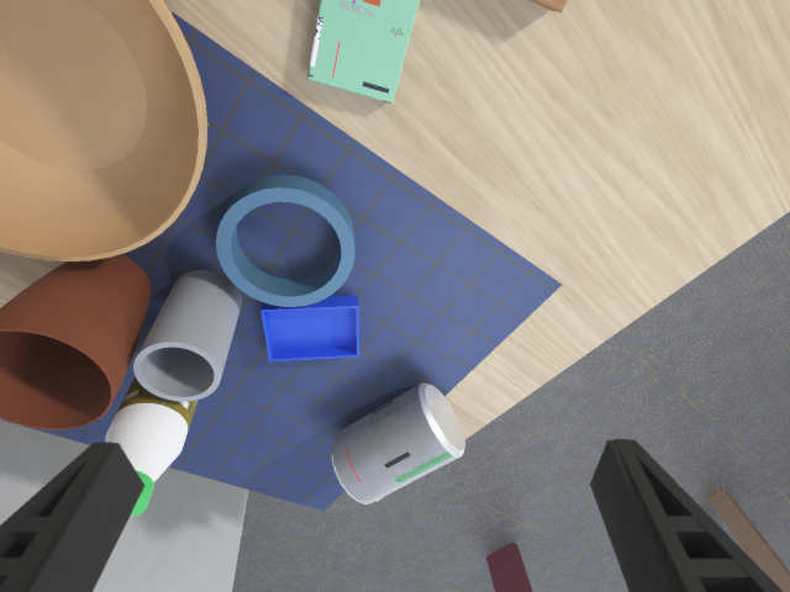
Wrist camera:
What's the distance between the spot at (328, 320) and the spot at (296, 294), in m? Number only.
0.050

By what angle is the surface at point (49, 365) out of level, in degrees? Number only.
84

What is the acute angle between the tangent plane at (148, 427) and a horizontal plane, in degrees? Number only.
69

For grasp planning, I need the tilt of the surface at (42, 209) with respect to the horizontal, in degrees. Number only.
38

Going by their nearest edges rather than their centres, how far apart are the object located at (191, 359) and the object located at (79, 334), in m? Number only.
0.005

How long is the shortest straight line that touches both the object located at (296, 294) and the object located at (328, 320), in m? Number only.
0.008

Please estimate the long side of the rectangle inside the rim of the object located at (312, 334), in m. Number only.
0.072

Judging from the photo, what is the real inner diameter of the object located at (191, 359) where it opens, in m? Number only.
0.044

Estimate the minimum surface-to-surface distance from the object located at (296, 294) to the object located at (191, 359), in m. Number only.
0.013

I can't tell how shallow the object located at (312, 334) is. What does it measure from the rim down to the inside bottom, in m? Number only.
0.013

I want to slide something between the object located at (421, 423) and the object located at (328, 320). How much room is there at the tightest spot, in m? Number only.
0.060

